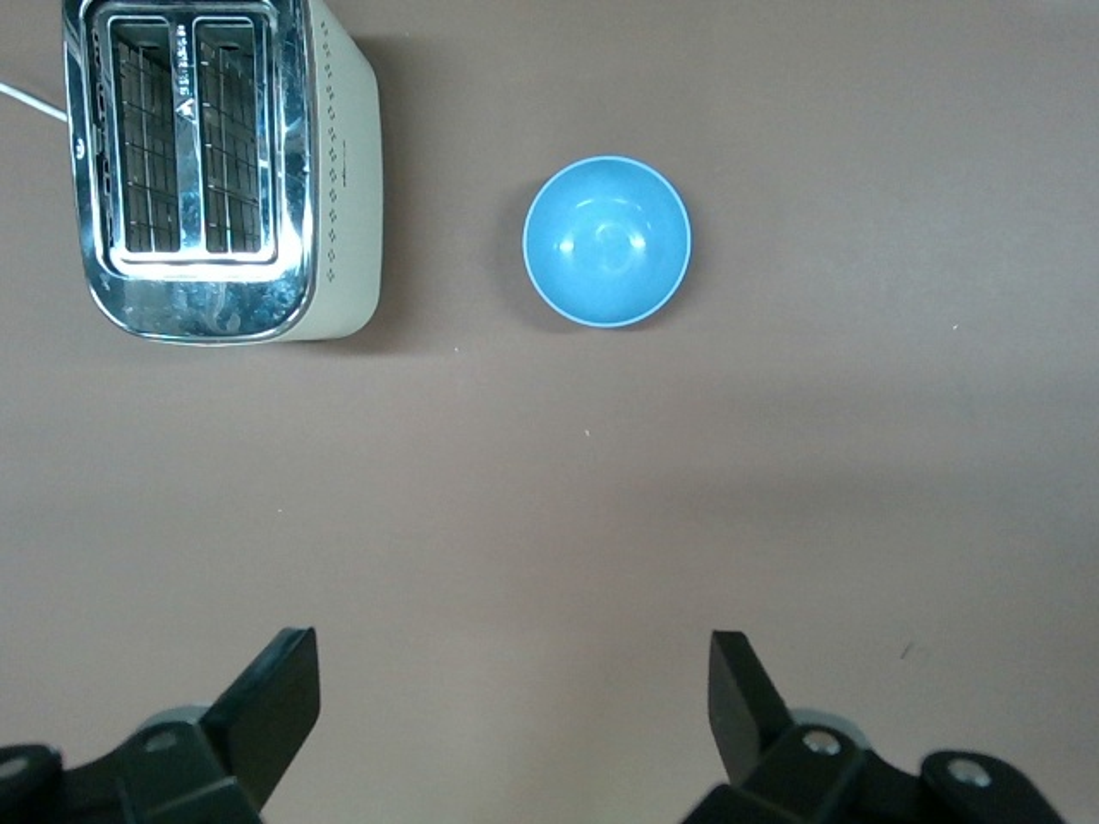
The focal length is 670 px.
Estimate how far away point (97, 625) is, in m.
0.640
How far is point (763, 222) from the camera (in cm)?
58.0
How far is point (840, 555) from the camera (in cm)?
61.6
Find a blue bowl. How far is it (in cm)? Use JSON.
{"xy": [608, 224], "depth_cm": 57.2}
